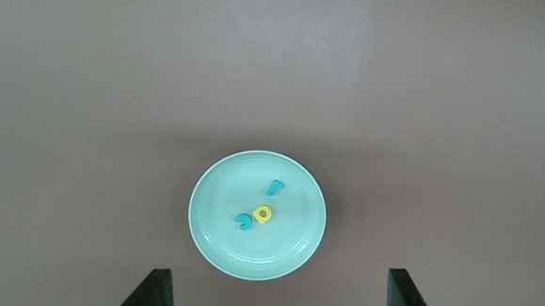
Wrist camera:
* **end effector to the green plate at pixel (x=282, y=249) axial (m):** 0.380
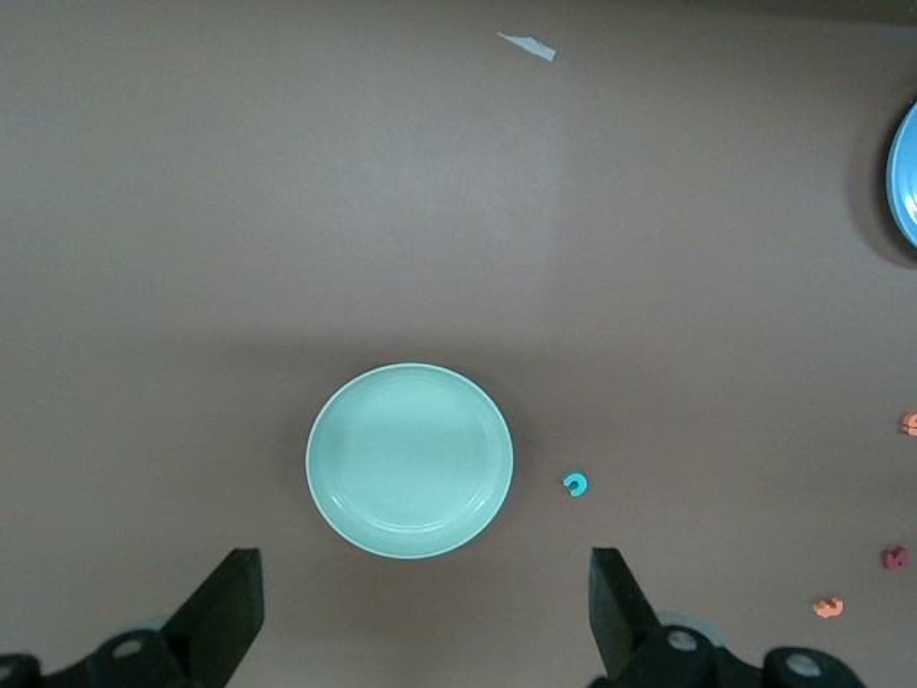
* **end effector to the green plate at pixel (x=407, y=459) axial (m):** 0.383
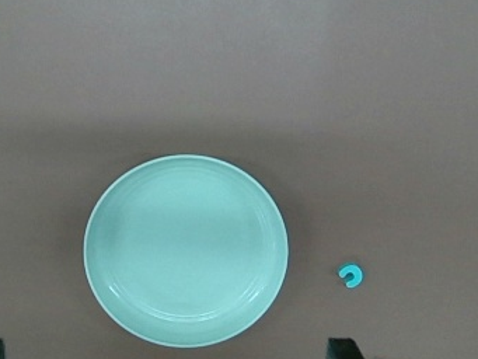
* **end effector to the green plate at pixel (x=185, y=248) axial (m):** 0.377
